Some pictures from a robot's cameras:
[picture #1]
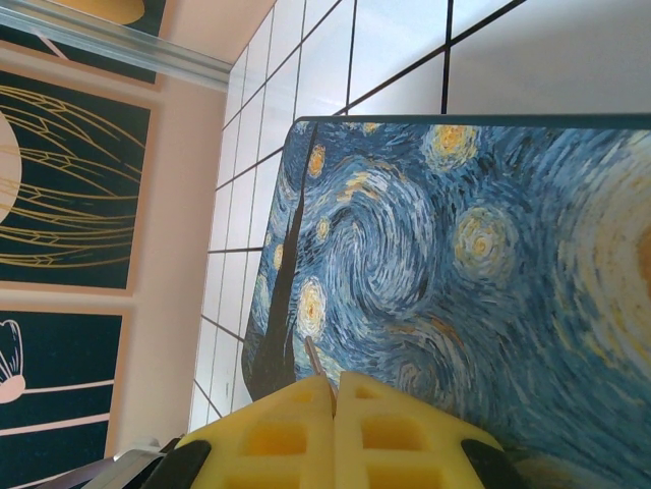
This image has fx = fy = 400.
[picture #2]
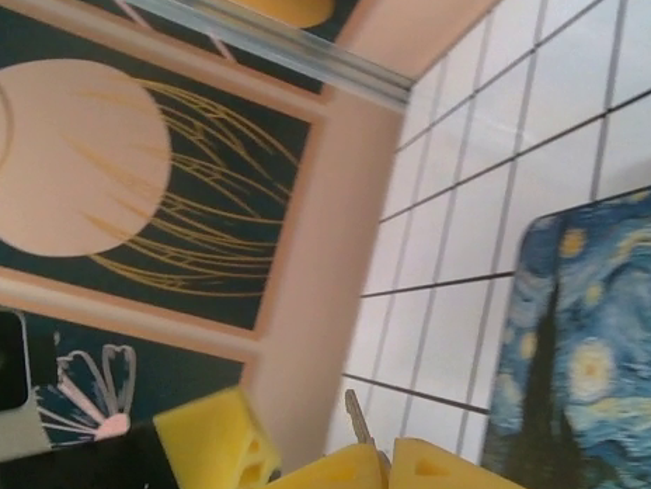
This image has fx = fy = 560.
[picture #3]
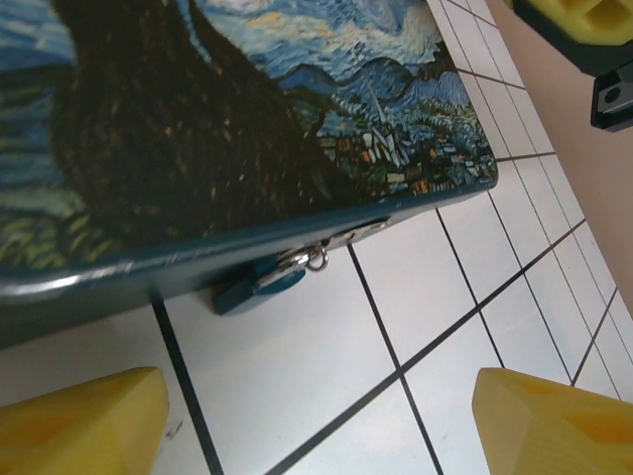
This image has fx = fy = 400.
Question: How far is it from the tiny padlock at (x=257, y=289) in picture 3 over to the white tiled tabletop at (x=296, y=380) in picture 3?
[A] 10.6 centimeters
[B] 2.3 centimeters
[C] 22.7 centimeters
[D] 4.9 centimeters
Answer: [D]

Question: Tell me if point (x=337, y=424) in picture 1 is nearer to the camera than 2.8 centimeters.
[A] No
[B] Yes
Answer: [A]

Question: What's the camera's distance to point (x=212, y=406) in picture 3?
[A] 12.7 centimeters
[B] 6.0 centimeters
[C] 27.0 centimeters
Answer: [A]

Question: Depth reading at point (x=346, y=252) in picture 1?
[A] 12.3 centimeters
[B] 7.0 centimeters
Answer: [A]

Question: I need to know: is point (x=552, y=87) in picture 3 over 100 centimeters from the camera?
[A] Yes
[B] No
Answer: [B]

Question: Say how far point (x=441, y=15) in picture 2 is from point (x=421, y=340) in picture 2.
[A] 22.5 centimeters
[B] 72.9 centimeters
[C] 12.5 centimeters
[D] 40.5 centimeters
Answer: [D]

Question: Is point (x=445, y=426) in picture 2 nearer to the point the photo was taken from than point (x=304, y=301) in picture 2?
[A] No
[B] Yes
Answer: [B]

